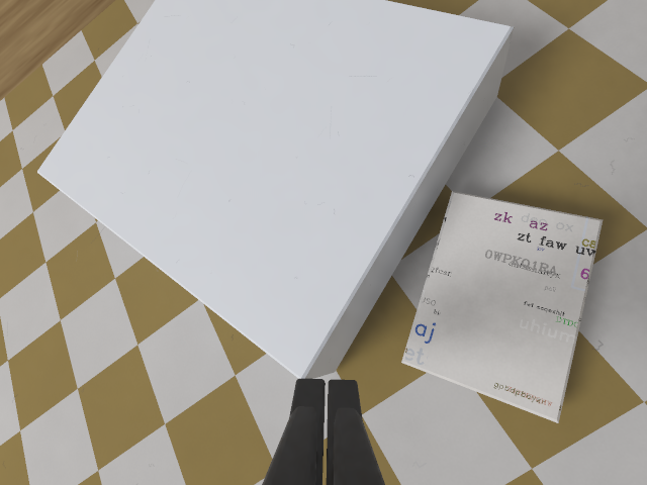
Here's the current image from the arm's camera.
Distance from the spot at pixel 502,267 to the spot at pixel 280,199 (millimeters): 73
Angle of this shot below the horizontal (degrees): 67
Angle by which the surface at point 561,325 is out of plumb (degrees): 90
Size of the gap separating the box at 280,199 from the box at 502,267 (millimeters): 5
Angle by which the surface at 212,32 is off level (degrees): 0
